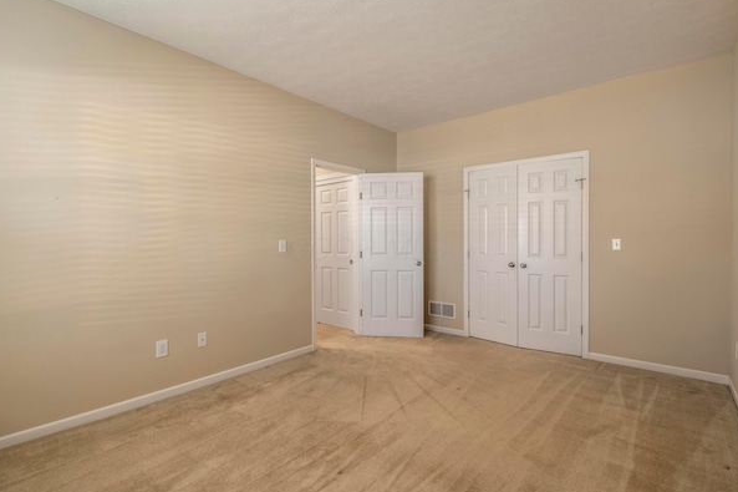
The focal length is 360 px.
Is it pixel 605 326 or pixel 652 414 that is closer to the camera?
pixel 652 414

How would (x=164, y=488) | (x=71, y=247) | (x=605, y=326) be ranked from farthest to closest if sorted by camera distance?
(x=605, y=326), (x=71, y=247), (x=164, y=488)

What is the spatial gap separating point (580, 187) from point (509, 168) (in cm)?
75

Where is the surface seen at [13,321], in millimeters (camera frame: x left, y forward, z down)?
(2068, 2089, 442)

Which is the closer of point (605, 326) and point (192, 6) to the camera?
point (192, 6)

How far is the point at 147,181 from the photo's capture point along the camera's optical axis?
2.64 meters

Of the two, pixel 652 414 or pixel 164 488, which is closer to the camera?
pixel 164 488

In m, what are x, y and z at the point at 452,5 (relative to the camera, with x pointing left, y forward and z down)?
(-0.52, 2.28, -1.50)

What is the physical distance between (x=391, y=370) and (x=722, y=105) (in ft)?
11.5

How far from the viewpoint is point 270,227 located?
346 cm

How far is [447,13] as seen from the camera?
2.36 metres

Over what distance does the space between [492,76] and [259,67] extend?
2053mm

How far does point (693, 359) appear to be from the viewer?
3.06 meters

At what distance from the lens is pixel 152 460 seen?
1.97m

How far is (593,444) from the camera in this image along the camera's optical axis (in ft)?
6.90

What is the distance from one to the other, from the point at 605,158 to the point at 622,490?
2.84m

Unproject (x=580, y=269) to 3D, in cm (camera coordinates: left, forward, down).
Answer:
(-210, 361, 24)

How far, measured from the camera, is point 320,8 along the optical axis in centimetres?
231

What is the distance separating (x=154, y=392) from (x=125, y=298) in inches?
29.6

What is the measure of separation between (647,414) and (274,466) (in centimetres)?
245

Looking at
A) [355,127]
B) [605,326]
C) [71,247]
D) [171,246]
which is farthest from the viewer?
[355,127]

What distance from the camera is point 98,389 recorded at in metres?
2.42

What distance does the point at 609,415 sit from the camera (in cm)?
244
